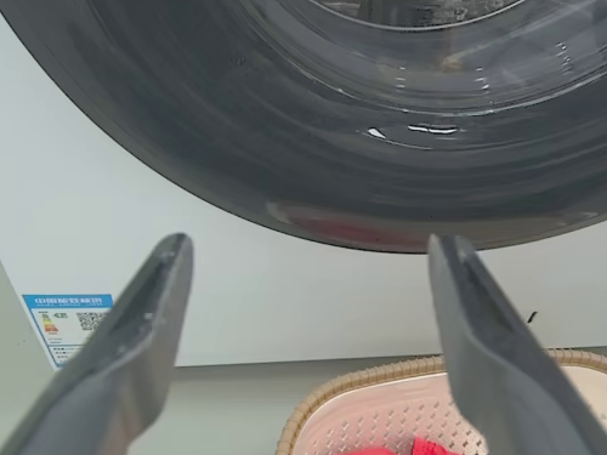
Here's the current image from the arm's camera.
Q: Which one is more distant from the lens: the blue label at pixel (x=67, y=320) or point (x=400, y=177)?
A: blue label at pixel (x=67, y=320)
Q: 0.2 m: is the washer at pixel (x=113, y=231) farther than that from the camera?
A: yes
